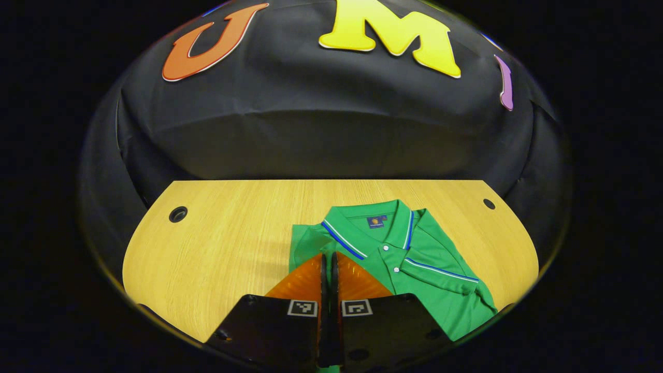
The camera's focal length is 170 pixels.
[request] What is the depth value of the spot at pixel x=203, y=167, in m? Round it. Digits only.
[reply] 0.33
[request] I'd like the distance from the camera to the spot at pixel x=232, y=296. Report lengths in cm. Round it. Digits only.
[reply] 15
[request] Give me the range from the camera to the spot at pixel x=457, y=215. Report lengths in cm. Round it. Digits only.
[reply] 28
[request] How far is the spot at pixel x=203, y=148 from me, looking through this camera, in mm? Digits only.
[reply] 295
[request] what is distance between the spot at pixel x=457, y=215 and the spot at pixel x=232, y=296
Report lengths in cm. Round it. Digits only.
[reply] 44
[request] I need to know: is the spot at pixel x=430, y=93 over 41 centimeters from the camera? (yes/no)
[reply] No.
